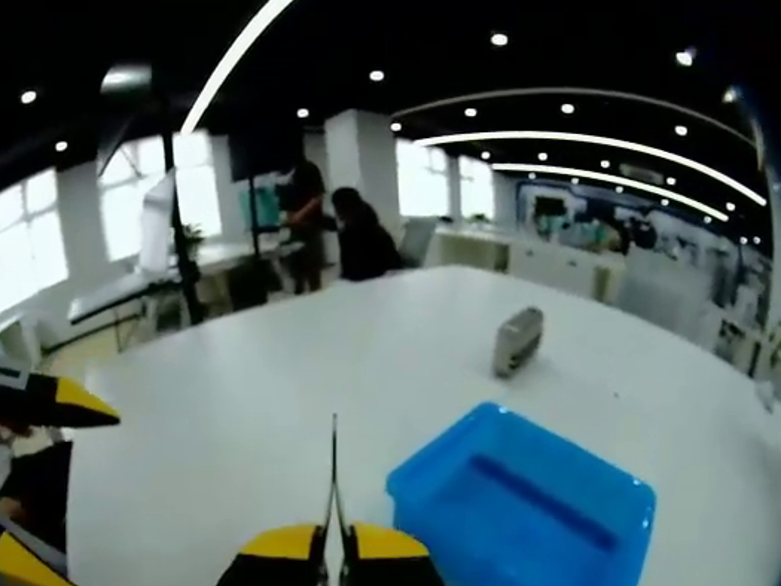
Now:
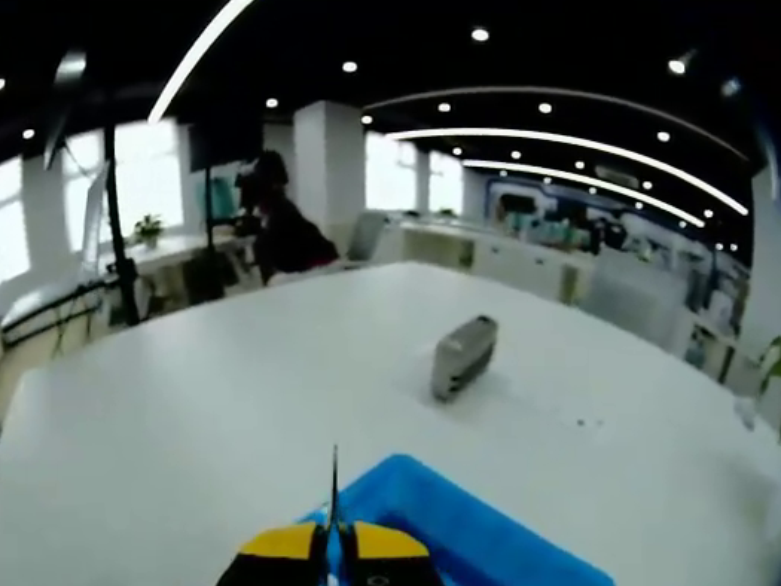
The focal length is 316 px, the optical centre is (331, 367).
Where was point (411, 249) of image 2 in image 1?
[448, 254]
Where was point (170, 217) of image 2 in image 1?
[210, 227]
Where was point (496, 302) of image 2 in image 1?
[538, 300]
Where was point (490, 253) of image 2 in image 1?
[524, 257]
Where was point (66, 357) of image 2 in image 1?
[131, 353]
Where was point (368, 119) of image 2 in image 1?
[397, 126]
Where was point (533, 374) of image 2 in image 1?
[574, 358]
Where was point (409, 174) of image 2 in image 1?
[441, 180]
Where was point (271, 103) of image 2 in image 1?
[302, 113]
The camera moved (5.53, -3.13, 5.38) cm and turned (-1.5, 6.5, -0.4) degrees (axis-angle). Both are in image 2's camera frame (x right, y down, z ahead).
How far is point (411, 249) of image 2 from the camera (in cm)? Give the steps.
Same point in image 1: (448, 254)
Lens distortion: too large to triangulate
Depth ~ 310.0 cm
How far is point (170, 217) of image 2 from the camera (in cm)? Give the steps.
Same point in image 1: (210, 227)
Lens distortion: too large to triangulate
Depth ~ 321.1 cm
